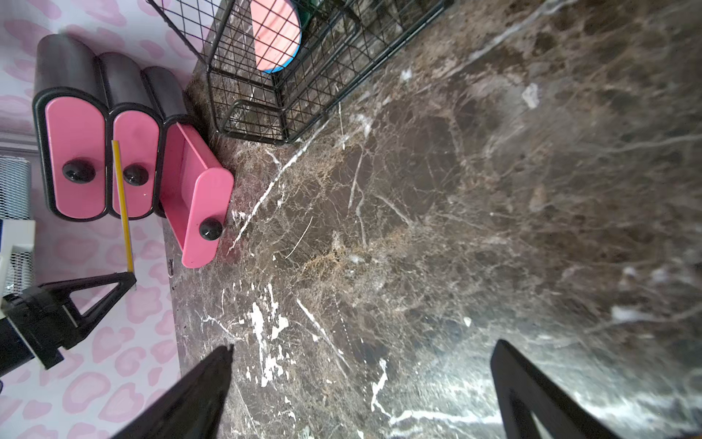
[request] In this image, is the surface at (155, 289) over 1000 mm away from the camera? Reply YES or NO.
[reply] NO
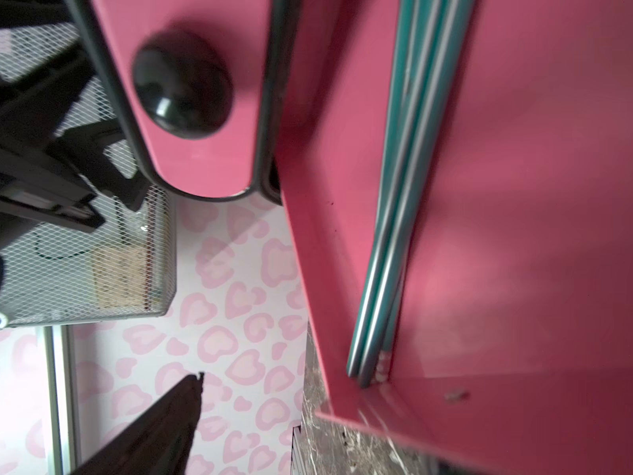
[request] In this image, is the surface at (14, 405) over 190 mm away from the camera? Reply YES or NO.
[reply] YES
